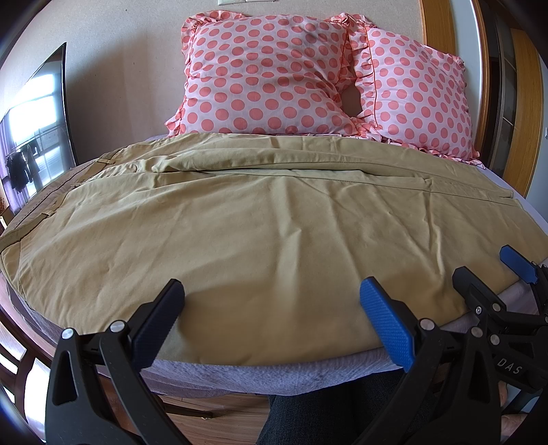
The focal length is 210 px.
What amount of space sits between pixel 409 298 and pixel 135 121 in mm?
850

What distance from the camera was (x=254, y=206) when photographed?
0.189 m

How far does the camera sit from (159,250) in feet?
0.457

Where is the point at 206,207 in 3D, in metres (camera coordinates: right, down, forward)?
(-0.063, -0.016, 0.188)

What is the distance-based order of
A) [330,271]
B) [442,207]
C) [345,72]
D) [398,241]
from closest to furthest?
1. [330,271]
2. [398,241]
3. [442,207]
4. [345,72]

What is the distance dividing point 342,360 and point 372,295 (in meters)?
0.036

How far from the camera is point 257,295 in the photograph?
0.113 meters

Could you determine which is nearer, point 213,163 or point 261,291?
point 261,291

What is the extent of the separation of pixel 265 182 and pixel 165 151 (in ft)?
0.808

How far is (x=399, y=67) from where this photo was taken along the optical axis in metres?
0.353

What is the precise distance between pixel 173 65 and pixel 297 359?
760mm

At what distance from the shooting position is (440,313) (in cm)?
8.8

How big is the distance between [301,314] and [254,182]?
0.161m

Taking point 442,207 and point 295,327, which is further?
point 442,207

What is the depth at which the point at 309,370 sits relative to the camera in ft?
0.272

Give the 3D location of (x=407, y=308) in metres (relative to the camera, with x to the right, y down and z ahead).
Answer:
(0.060, 0.038, 0.075)

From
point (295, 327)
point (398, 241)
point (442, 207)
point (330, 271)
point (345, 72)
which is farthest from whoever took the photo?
point (345, 72)

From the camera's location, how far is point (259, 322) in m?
0.098

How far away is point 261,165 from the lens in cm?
24.7

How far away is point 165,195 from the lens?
0.191m

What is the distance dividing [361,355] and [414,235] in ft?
0.390

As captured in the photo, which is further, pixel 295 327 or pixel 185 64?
pixel 185 64

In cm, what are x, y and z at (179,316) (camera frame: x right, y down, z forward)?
(-5.1, 5.0, 9.9)
